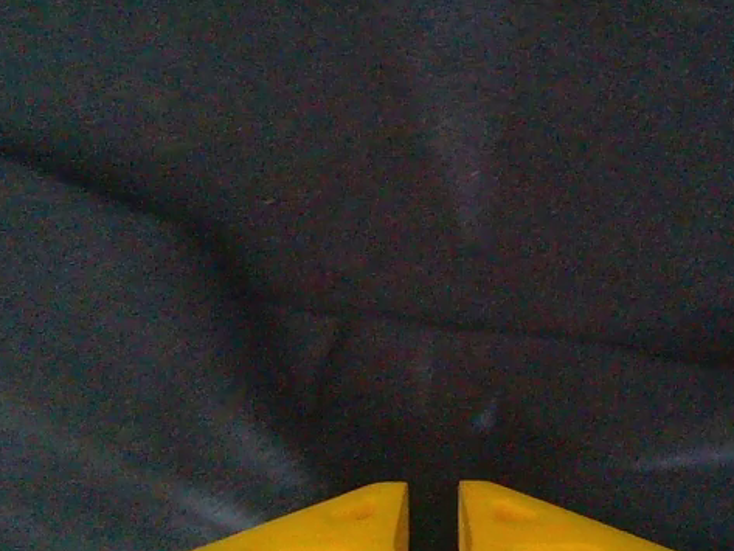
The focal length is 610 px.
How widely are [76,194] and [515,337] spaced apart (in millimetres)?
72

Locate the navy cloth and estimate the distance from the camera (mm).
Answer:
[385, 146], 87 mm

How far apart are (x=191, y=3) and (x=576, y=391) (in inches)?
3.10

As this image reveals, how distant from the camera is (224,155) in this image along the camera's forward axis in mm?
93

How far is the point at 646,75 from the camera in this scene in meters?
0.08

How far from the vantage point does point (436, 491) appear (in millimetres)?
100

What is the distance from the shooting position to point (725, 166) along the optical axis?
0.255ft

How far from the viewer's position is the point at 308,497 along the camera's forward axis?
10.4cm

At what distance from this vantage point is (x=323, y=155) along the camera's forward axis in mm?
90

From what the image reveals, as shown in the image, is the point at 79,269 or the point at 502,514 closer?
the point at 502,514

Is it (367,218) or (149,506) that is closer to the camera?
(367,218)

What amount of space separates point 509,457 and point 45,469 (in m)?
0.08

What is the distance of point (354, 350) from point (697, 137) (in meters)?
0.06

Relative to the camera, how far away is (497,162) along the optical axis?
0.08 meters

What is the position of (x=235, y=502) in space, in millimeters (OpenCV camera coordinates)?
(-23, 39, 107)

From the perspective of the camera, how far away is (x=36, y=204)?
0.10m

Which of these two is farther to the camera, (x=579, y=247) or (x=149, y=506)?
(x=149, y=506)

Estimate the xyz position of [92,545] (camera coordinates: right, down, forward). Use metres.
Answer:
(-0.052, 0.052, 0.120)
